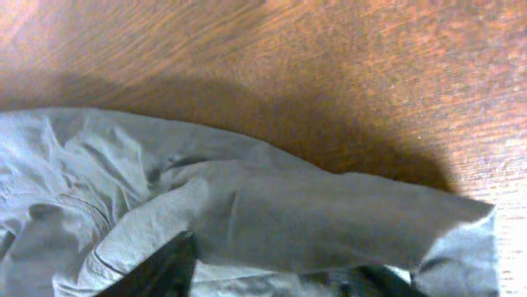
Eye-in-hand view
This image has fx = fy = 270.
- distance, fingertips to the garment at (118, 178): 11.7 cm
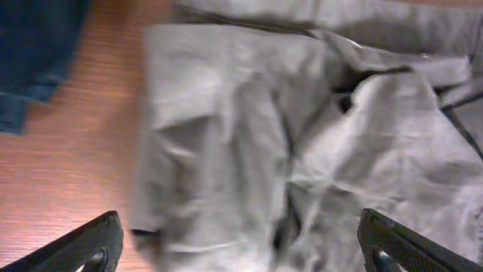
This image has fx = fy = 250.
- distance, fingertips to the grey garment at (253, 144): 9.8 cm
